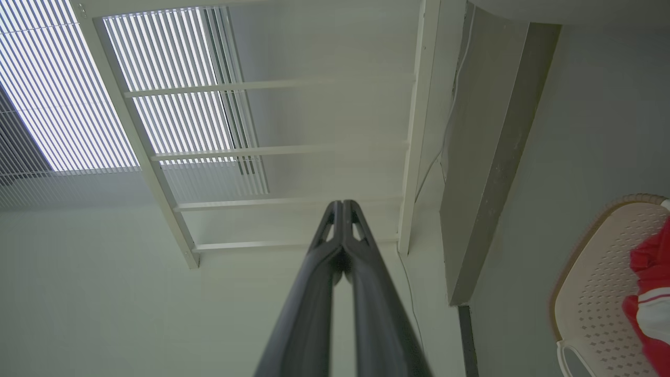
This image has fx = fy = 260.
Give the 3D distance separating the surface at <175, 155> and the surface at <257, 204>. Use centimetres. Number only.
30.4

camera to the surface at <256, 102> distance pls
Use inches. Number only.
35.7

